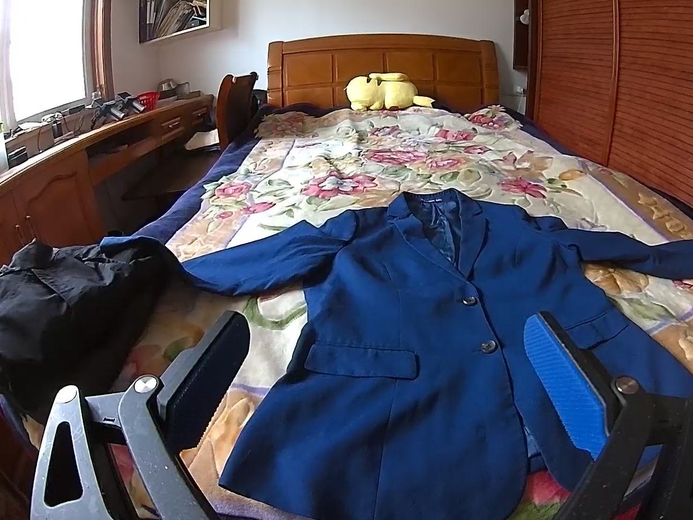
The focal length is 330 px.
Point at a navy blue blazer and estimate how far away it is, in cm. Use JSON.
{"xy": [407, 415], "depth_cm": 28.4}
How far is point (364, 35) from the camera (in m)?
1.76
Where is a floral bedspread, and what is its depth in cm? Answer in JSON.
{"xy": [312, 169], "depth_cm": 103.1}
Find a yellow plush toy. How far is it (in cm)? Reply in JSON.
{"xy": [374, 91], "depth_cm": 163.2}
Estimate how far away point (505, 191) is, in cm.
84.4
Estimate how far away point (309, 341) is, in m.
0.37
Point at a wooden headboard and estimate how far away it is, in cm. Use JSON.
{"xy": [452, 69], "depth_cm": 184.6}
